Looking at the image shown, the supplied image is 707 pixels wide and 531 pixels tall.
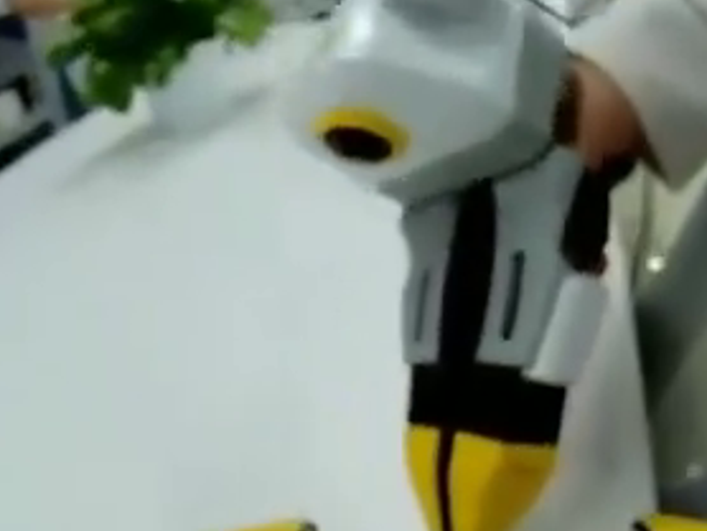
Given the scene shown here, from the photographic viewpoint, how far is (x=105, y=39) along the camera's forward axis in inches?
27.22

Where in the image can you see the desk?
(11,412)

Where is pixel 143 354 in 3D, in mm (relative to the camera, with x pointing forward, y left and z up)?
(350, 146, -59)

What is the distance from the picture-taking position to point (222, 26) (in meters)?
0.739

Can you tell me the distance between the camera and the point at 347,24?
14.0 cm

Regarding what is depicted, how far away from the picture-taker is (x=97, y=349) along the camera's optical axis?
0.368m

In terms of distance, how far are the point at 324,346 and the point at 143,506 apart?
5.50 inches

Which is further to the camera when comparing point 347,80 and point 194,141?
point 194,141

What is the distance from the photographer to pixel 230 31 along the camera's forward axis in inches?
30.25

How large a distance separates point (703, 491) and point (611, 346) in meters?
0.093

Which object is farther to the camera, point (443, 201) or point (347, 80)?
point (443, 201)

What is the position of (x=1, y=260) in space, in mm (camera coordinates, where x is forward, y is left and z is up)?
(576, 448, 8)

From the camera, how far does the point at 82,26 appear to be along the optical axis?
0.689m

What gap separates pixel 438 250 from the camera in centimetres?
18.9

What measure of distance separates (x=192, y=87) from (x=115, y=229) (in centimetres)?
33.2

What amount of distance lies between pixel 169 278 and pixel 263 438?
8.18 inches

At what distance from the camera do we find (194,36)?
72.8 cm

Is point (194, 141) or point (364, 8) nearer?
point (364, 8)
